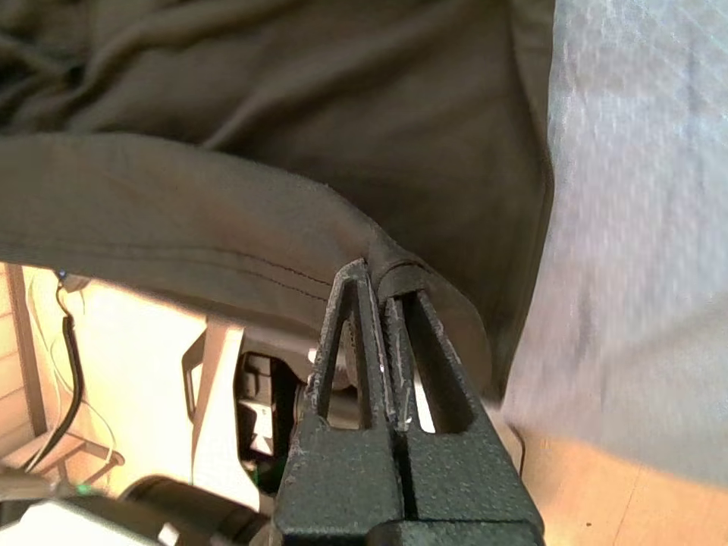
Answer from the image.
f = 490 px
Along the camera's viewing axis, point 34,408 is 153.1 centimetres out.
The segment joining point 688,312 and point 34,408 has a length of 184.5 centimetres.
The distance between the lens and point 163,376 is 128.9 centimetres.
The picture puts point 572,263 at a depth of 23.2 centimetres.
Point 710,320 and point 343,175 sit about 17.0 centimetres from each other.
